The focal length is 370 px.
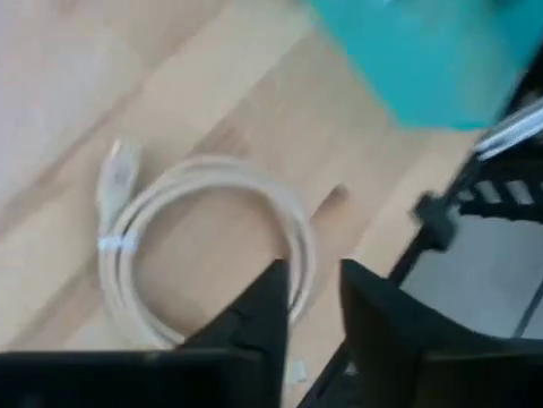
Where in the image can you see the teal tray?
(433, 57)

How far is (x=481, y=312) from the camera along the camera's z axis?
5.546ft

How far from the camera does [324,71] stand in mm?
265

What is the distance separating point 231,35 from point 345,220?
153 mm

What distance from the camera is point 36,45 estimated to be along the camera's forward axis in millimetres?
187

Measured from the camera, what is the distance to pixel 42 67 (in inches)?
7.44

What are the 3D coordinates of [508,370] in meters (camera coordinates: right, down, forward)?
(0.024, 0.017, 0.037)

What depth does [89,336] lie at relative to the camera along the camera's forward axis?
0.205 meters

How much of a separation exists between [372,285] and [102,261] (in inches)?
6.23

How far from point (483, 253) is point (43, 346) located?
1854 millimetres

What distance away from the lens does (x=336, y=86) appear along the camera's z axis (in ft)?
0.888

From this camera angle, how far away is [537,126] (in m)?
0.329

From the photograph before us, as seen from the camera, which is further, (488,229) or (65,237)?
(488,229)

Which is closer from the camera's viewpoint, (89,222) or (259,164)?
(89,222)

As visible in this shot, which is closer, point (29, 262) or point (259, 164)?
point (29, 262)

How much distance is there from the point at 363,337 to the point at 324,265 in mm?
196

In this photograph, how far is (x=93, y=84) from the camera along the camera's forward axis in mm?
200

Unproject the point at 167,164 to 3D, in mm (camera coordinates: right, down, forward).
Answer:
(-62, -23, 220)
